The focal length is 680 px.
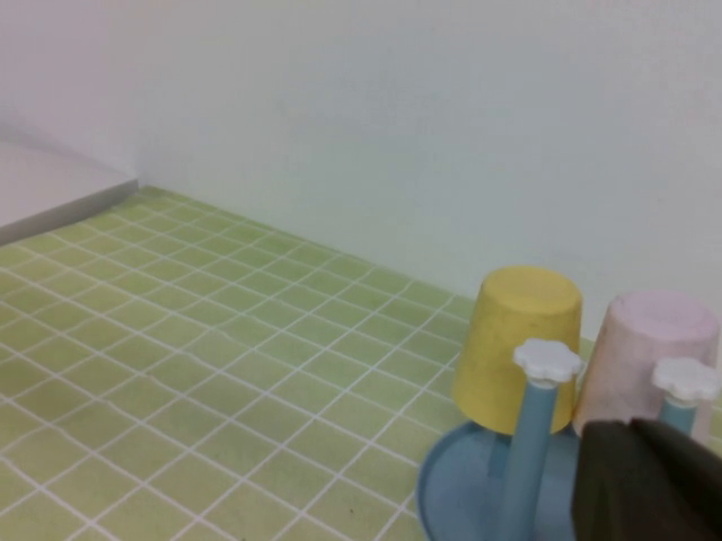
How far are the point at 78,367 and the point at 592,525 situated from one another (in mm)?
532

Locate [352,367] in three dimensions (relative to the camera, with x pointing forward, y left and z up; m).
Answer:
(0.587, 0.001, -0.076)

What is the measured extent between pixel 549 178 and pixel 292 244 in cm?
31.7

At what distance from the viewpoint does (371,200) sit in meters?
0.739

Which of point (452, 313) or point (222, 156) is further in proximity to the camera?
point (222, 156)

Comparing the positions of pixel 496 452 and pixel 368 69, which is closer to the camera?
pixel 496 452

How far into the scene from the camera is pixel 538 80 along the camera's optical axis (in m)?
0.581

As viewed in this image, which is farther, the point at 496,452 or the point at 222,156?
the point at 222,156

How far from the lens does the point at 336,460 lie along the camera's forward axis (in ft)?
1.585

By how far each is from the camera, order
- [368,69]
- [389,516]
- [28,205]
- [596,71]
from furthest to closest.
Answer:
1. [28,205]
2. [368,69]
3. [596,71]
4. [389,516]

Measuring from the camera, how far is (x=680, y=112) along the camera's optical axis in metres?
0.528

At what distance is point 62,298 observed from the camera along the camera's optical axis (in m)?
0.665

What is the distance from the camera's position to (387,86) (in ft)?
2.189

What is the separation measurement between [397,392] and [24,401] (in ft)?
0.950

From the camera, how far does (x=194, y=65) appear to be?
0.801m

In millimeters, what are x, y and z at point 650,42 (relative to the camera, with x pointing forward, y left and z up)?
(520, -225, 180)

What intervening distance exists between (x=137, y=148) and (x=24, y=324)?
378mm

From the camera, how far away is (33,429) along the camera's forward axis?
49.6 cm

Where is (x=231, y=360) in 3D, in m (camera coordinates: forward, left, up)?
(0.587, 0.104, -0.069)

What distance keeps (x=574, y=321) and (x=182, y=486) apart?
10.73 inches

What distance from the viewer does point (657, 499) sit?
8.9 cm

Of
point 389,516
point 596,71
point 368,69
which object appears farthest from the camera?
point 368,69

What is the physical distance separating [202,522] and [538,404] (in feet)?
0.725
